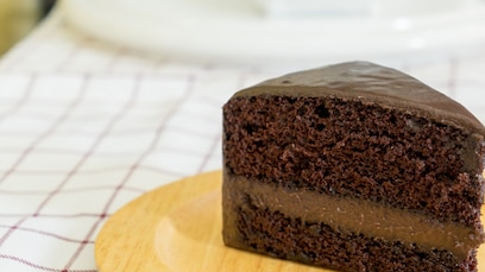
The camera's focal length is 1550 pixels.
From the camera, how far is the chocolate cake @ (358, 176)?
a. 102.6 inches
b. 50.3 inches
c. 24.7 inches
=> c
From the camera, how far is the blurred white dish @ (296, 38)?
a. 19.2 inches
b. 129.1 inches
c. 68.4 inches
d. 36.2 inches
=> d
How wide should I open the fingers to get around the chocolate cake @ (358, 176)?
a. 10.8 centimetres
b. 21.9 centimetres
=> a
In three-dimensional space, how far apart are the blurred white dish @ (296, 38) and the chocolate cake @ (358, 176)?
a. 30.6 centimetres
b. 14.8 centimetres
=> a
